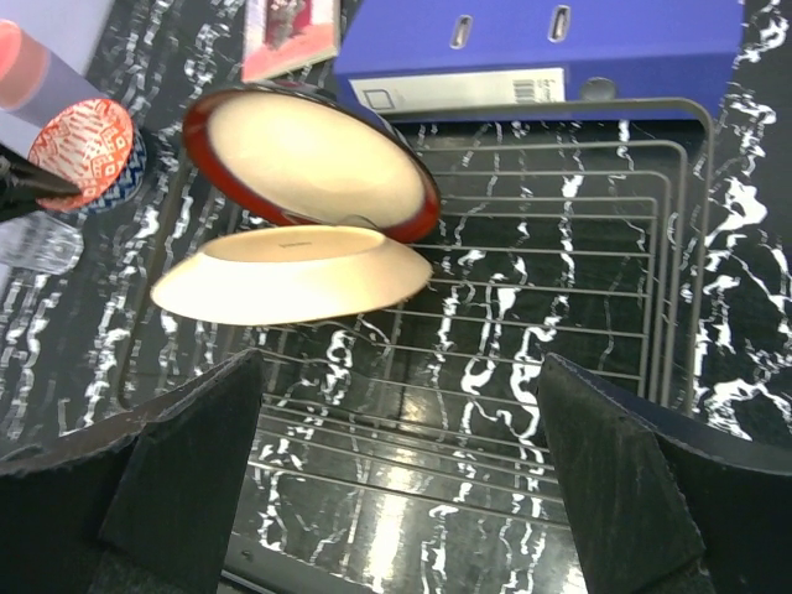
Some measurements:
Trimming one side off the image so that the part of the dish rack at (581, 309) is cut out, which side goes, the left or right?
A. left B. right
Answer: B. right
Is the horizontal gap from the blue binder to the left edge bigger than half the image width?
A. yes B. no
Answer: A. yes
Seen from the wrist camera, if the blue binder were carried over to a box held by the gripper, which way would the blue binder move, right or left?
A. left B. right
Answer: A. left
